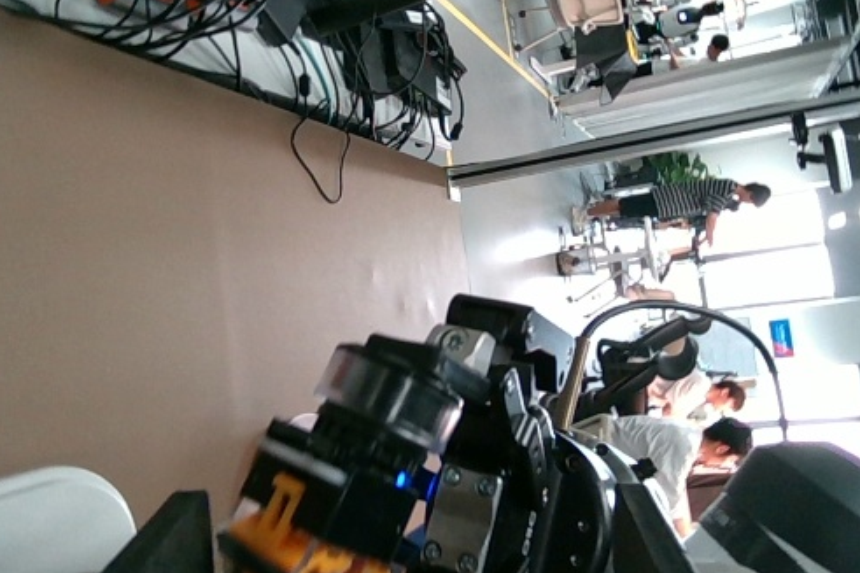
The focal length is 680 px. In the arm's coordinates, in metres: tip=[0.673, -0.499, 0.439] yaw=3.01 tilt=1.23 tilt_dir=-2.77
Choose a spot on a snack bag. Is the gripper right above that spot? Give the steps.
Snack bag: at (314, 561)
Where the gripper would land: (383, 501)
Error right in the image: about -0.015 m
Error up in the image: about -0.013 m
Image right, in the arm's axes = (cos(yaw), sin(yaw)) = (cos(3.01), sin(3.01)) = (-0.991, 0.131)
Image up, in the arm's axes = (-sin(yaw), cos(yaw)) = (-0.131, -0.991)
Move = error right * image right + error up * image up = -0.015 * (-0.991, 0.131) + (-0.013) * (-0.131, -0.991) = (0.017, 0.011) m
Target = tip + move = (0.673, -0.499) + (0.017, 0.011) = (0.690, -0.488) m
Length of the move = sqrt(0.017^2 + 0.011^2) = 0.02025 m
Lined up (within 0.02 m)? 0.02025 >= 0.02, so no
